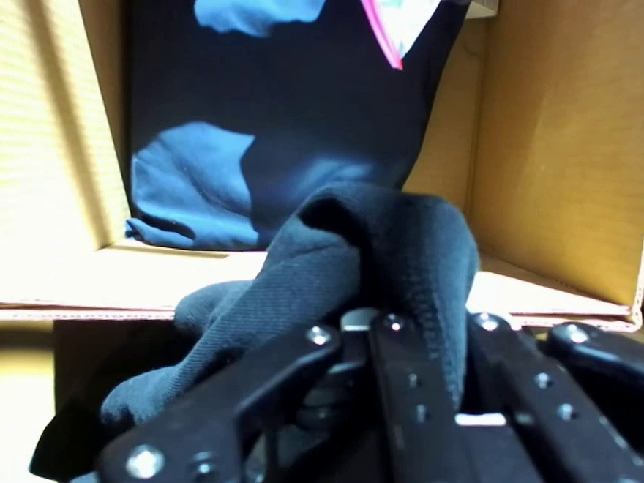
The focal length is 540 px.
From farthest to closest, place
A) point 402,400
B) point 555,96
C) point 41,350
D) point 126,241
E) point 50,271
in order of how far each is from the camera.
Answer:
1. point 41,350
2. point 126,241
3. point 555,96
4. point 50,271
5. point 402,400

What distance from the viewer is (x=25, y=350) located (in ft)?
1.678

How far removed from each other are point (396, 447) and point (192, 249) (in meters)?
0.372

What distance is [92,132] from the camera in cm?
37.3

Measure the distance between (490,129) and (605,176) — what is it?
0.586 feet

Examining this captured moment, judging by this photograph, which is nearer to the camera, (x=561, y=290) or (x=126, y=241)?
(x=561, y=290)

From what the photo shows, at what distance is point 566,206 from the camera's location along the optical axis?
1.120 feet

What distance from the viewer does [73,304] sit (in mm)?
253

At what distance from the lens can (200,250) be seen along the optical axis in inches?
17.05

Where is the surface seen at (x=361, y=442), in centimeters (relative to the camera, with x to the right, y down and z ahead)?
(0.7, 3.6, 9.7)

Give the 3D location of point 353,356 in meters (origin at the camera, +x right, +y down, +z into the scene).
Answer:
(0.007, 0.026, 0.120)

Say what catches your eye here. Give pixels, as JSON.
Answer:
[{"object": "cloth", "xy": [350, 258]}]

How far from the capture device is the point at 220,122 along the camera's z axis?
0.431 meters

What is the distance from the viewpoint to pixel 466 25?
0.477 m

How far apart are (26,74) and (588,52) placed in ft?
1.019

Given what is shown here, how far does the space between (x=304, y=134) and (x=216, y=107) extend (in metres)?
0.074

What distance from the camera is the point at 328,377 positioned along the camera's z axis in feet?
0.390

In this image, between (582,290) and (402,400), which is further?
(582,290)
